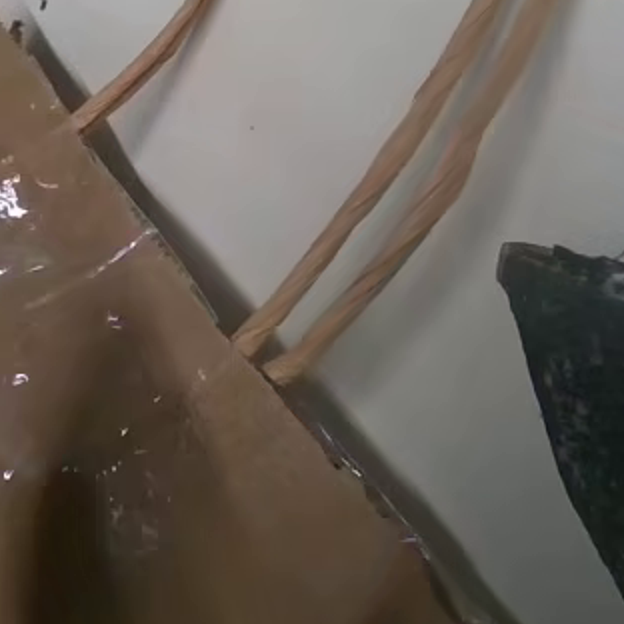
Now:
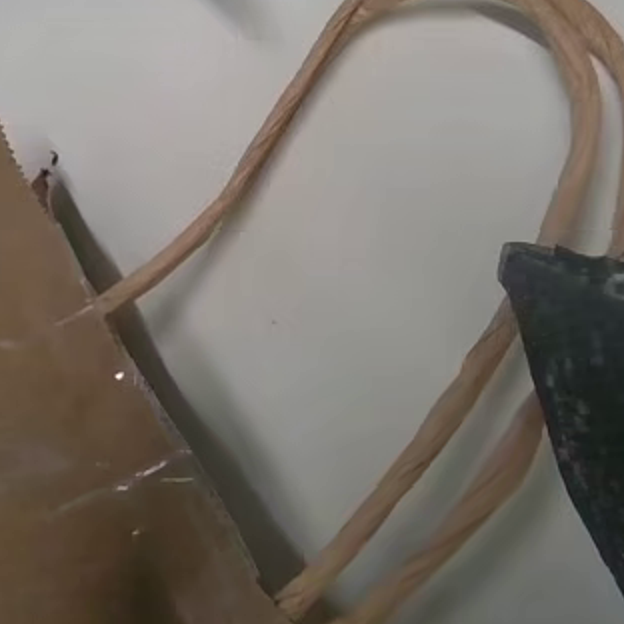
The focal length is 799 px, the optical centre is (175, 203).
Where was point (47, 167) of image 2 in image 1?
[27, 14]
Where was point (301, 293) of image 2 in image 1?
[263, 75]
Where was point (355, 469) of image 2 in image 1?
[314, 221]
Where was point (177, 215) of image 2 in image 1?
[147, 30]
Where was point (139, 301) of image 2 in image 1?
[111, 114]
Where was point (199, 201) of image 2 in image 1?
[167, 12]
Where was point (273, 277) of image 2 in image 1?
[237, 66]
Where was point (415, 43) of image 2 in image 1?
out of view
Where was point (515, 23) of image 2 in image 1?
out of view
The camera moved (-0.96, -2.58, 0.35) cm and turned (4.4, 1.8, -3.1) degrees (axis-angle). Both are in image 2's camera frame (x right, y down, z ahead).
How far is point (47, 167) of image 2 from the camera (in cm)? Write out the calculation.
Match in image 1: (27, 14)
Lens distortion: small
Without the rotation = (27, 14) rotated by (-4.4, -1.8, 3.1) degrees = (12, 69)
Shift in y = 69 - 167 = -98 px
Pixels from centre = 69 - 203 = -134 px
Depth = (focal length × move down - pixels from centre × move ahead) / shift = (799 × (-2.58) - (-134) × 0.35) / (-98) = (-2061.42 - (-46.9)) / (-98) = -2014.52 / (-98) = 20.6 cm
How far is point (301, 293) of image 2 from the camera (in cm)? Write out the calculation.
Match in image 1: (263, 75)
Lens distortion: small
Without the rotation = (263, 75) rotated by (-4.4, -1.8, 3.1) degrees = (242, 142)
Shift in y = 142 - 293 = -151 px
Pixels from centre = 142 - 203 = -61 px
Depth = (focal length × move down - pixels from centre × move ahead) / shift = (799 × (-2.58) - (-61) × 0.35) / (-151) = (-2061.42 - (-21.35)) / (-151) = -2040.07 / (-151) = 13.5 cm
